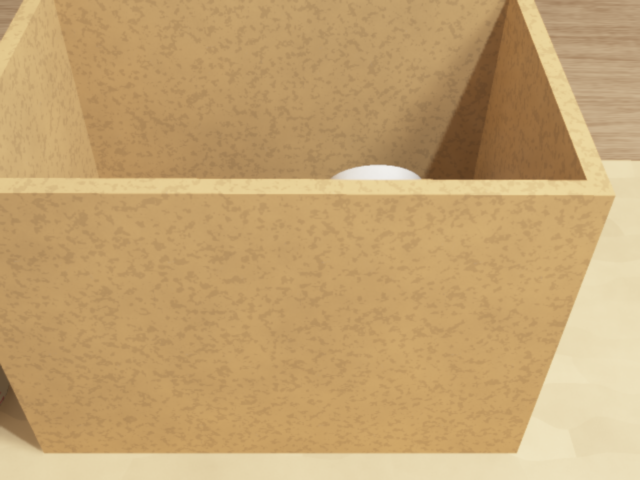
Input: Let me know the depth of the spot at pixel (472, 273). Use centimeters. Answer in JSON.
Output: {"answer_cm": 36.4}
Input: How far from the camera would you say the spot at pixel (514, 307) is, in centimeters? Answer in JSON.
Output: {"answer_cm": 38.2}
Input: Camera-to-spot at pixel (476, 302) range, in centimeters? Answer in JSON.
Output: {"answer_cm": 37.9}
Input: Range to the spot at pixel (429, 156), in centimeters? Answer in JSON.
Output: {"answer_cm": 55.6}
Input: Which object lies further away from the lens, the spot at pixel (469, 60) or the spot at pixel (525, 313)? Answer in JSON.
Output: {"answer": "spot at pixel (469, 60)"}
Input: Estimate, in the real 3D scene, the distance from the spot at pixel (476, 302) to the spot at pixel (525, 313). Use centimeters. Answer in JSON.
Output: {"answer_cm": 2.8}
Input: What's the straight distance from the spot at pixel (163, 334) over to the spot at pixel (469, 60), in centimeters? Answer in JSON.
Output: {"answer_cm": 26.6}
